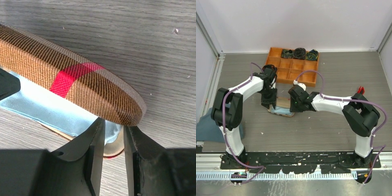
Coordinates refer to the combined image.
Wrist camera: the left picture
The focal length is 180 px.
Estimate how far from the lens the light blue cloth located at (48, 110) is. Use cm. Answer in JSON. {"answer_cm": 17.8}
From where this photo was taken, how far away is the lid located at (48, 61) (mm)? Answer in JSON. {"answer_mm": 100}
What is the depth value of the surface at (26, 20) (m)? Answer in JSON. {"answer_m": 0.176}
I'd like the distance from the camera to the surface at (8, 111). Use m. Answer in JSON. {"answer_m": 0.236}
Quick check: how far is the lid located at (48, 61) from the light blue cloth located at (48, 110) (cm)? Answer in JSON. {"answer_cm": 8.7}
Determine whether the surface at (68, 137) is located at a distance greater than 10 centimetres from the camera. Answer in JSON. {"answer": true}
